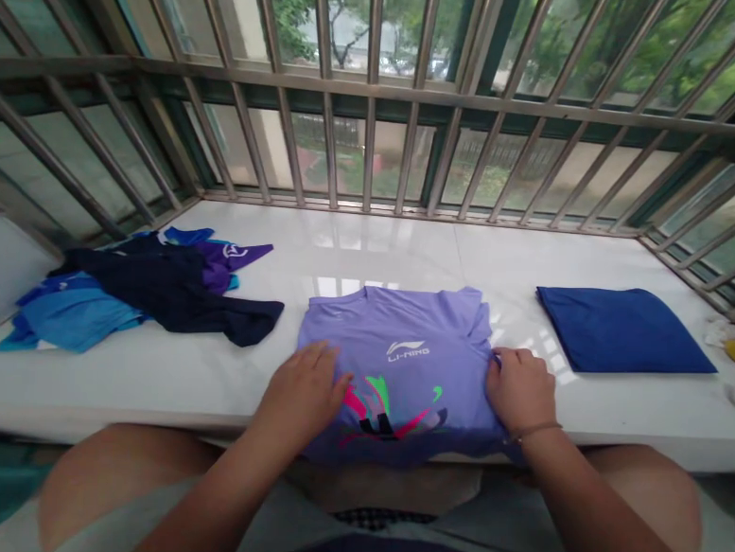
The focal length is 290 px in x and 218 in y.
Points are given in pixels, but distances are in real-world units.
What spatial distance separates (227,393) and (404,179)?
0.726 meters

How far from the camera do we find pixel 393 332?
57.5 centimetres

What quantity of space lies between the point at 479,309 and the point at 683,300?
0.607 metres

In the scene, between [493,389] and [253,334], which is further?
[253,334]

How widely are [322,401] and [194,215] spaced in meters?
0.917

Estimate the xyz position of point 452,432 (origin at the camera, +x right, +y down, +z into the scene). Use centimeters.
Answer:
(13.1, 30.6, 46.9)

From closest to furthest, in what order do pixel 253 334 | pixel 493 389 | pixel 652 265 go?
pixel 493 389
pixel 253 334
pixel 652 265

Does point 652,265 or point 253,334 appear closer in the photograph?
point 253,334

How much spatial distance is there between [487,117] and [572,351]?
27.11 inches

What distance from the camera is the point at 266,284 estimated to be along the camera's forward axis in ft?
4.685

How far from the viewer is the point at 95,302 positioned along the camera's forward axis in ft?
1.806

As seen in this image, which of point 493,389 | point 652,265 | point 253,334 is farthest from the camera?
point 652,265

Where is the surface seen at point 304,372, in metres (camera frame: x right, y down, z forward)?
(-0.079, 0.168, 0.439)

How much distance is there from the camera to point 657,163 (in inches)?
25.16

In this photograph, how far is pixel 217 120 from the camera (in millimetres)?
1907

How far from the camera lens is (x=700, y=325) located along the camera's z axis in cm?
59.9

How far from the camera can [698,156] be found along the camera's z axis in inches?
24.17

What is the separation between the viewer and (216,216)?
3.317ft

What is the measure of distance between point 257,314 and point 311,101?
2.120ft

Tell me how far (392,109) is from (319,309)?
61.8 centimetres

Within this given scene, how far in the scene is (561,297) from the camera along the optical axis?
602 millimetres

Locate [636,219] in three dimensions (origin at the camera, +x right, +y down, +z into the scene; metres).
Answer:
(0.904, -0.247, 0.849)
